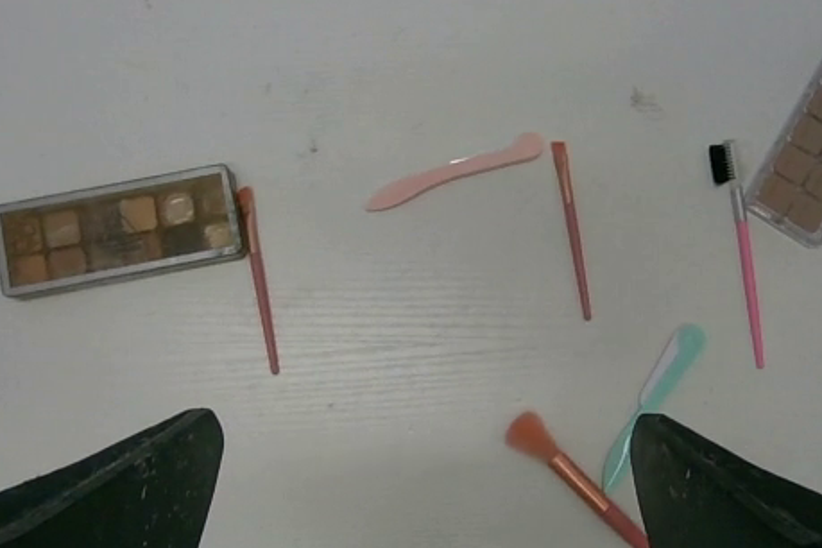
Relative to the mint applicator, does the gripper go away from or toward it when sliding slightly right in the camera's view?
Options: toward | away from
toward
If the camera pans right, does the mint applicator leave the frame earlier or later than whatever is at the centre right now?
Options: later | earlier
later
